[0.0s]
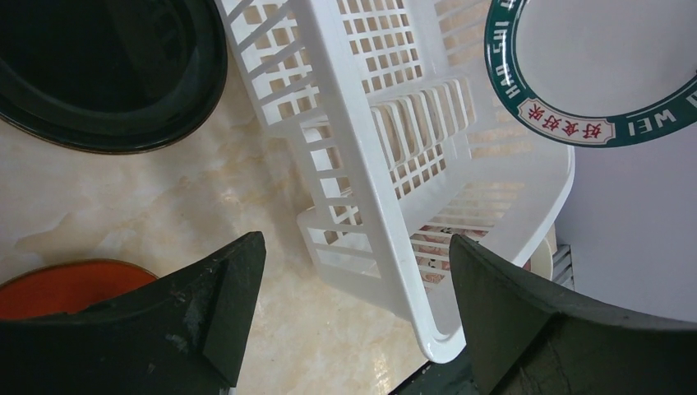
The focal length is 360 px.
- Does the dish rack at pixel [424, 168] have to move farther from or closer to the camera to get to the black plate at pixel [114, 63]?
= closer
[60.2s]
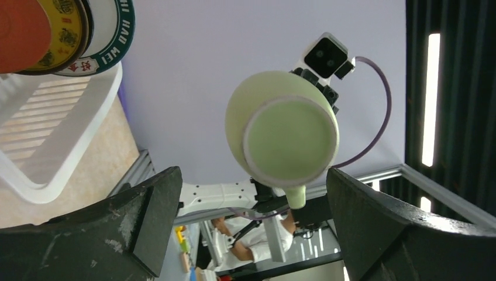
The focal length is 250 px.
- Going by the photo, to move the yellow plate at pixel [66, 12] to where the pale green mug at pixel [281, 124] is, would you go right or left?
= right
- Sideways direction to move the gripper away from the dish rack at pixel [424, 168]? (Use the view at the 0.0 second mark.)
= left
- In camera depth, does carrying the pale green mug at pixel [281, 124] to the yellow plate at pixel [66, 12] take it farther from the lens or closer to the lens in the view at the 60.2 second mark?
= farther
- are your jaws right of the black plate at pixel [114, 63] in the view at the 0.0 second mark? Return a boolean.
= True
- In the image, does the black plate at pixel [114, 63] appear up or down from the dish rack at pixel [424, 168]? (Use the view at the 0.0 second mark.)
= up
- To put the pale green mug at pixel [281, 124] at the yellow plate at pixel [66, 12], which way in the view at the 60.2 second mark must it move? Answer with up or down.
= up
